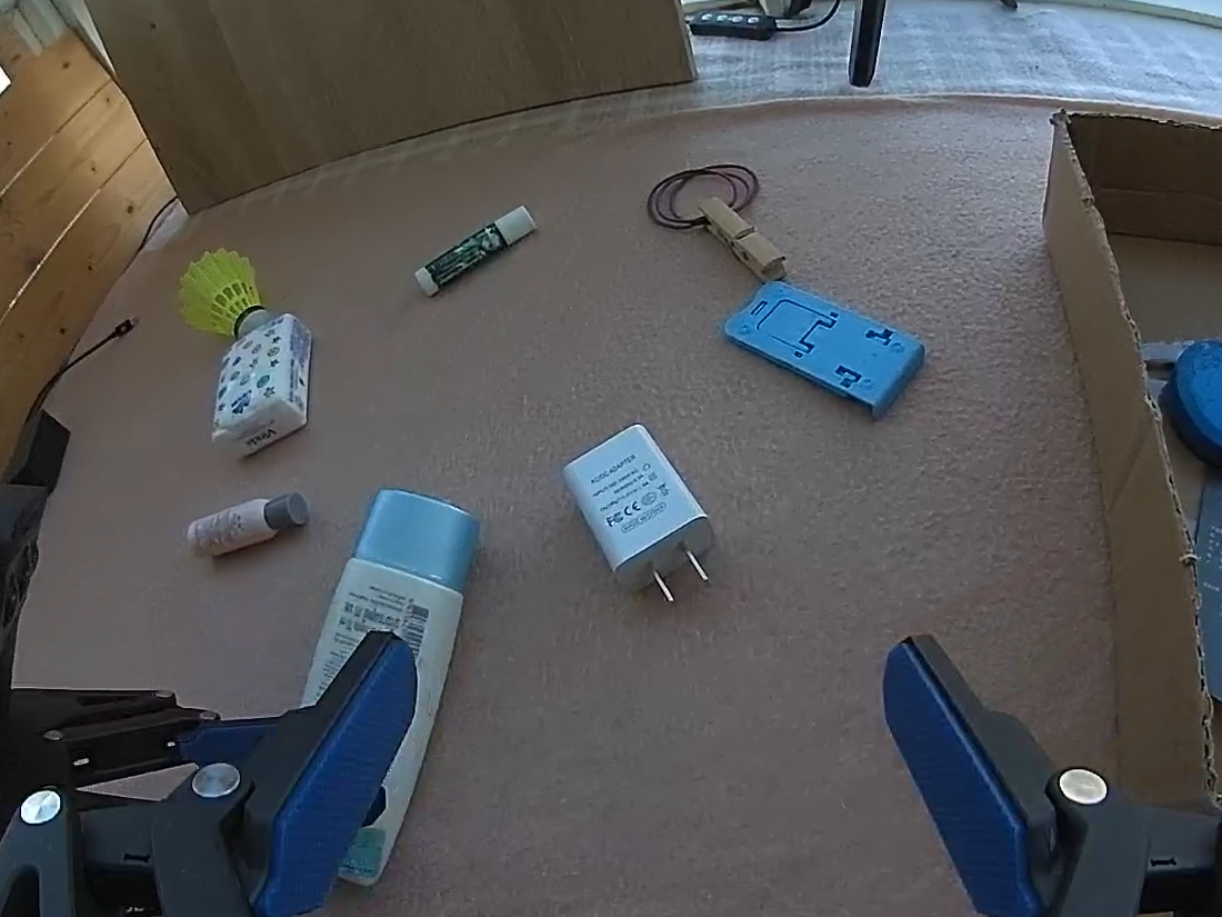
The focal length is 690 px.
the charger at [628, 489] width: 3.4 centimetres
real length of the charger at [628, 489]: 5.1 centimetres
width (the blue lid at [418, 535]): 2.8 centimetres
the blue lid at [418, 535] z distance from camera: 23.8 centimetres
